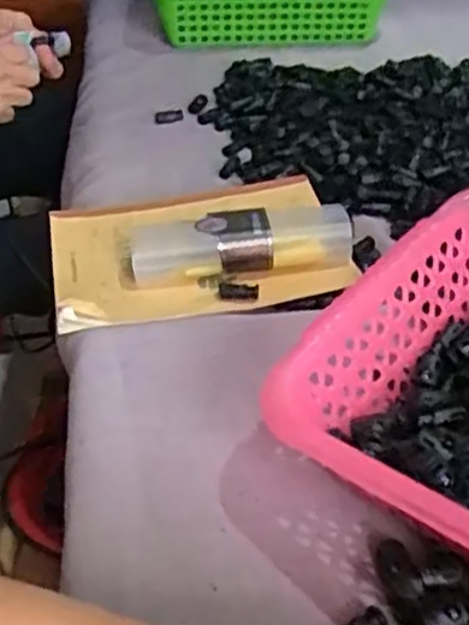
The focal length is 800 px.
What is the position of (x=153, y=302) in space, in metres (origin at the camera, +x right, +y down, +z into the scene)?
(-0.056, -0.007, 0.560)

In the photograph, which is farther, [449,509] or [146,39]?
[146,39]

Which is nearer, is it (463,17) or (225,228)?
(225,228)

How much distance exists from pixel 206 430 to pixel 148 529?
0.227 feet

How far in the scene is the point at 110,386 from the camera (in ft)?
1.590

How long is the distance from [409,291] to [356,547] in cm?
13.7

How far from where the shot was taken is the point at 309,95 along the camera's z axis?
0.776 meters

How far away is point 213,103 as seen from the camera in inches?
31.63

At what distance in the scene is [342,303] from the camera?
16.60 inches

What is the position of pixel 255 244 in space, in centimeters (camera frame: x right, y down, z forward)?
(1.5, -4.7, 55.4)

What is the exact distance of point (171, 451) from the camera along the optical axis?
1.449 ft

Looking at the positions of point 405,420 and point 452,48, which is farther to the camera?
point 452,48

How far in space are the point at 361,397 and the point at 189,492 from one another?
10.2cm

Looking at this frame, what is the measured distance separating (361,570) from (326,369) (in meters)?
0.096

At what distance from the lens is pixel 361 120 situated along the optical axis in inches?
27.55

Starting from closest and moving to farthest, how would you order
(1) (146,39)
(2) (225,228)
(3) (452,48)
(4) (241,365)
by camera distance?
(4) (241,365), (2) (225,228), (1) (146,39), (3) (452,48)

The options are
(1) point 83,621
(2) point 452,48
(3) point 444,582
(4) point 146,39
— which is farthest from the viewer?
(2) point 452,48

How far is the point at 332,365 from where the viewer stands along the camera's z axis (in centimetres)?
41.0

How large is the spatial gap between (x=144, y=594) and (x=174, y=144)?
1.576ft

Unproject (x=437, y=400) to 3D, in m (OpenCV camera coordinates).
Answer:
(0.105, 0.045, 0.416)

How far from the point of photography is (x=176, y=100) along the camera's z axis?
796 mm

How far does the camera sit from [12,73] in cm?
76.0

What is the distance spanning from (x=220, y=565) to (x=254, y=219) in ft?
0.855
